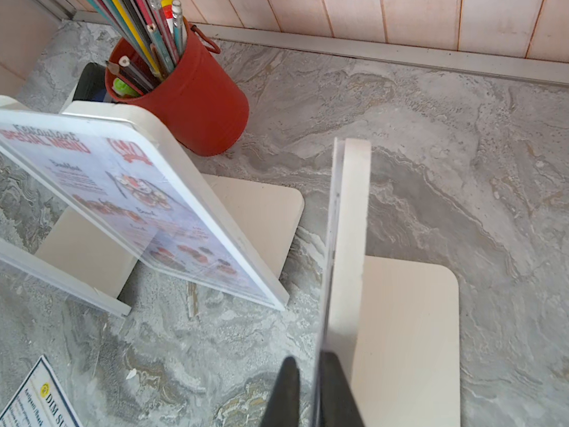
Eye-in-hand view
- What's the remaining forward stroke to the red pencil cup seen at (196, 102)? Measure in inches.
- 10.5 inches
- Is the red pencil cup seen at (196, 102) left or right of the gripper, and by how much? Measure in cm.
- 11.5 centimetres left
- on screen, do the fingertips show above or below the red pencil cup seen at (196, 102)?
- below
